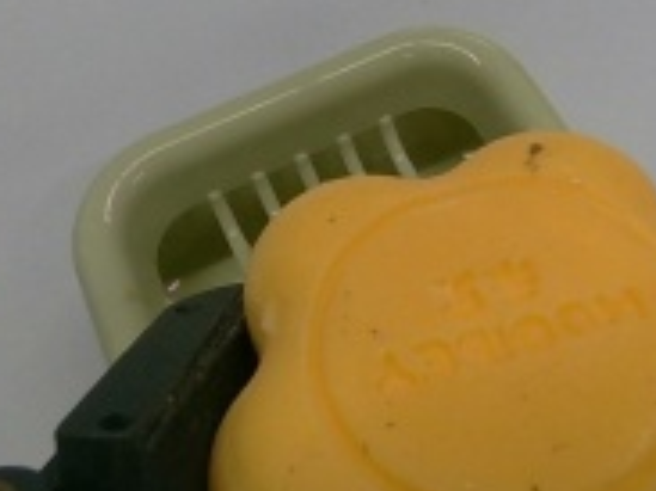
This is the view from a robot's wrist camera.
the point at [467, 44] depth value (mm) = 142
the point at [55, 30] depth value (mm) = 198
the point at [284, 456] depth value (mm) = 67
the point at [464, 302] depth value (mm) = 71
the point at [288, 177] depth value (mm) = 150
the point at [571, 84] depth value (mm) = 172
